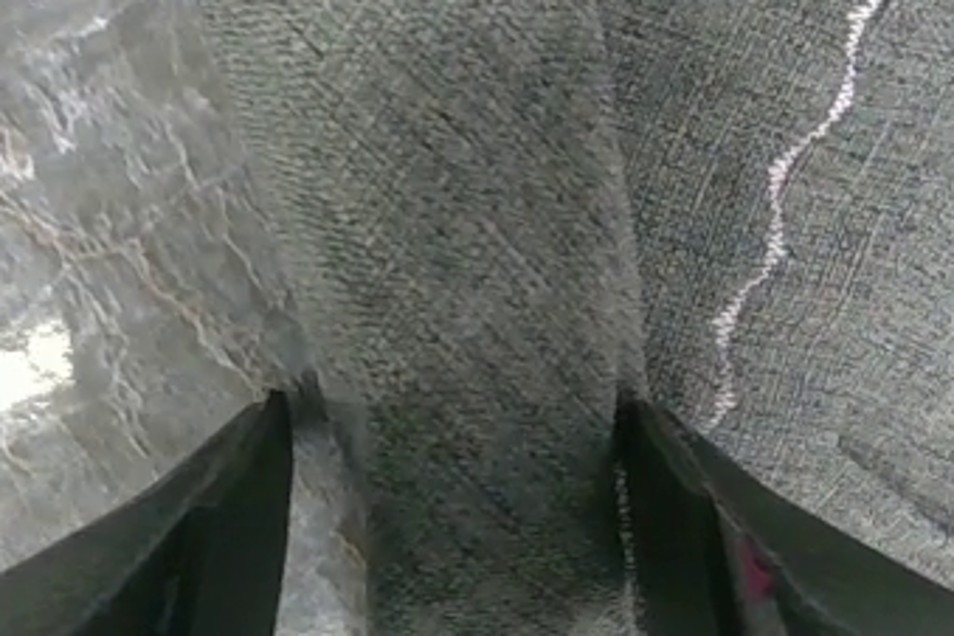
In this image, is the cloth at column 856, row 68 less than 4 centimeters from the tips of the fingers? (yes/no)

No

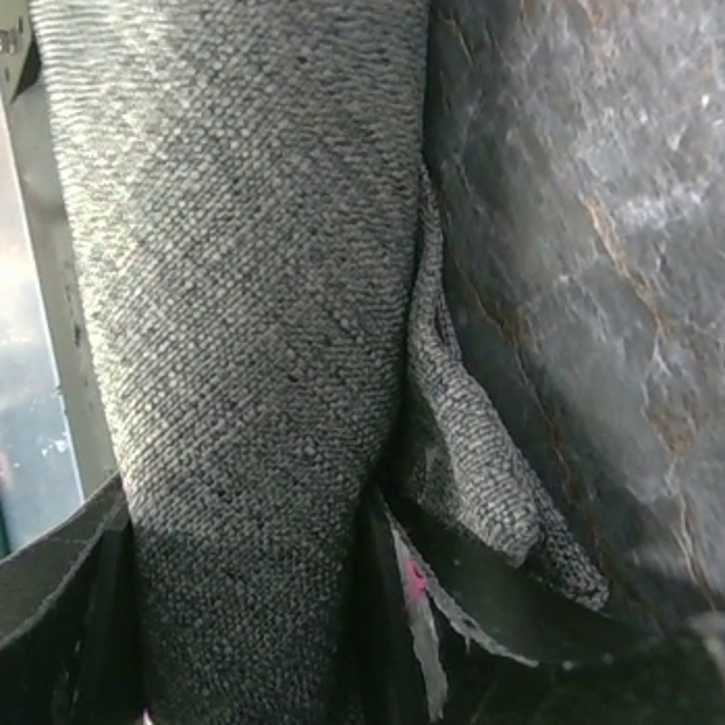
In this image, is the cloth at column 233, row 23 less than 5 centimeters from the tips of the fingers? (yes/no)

No

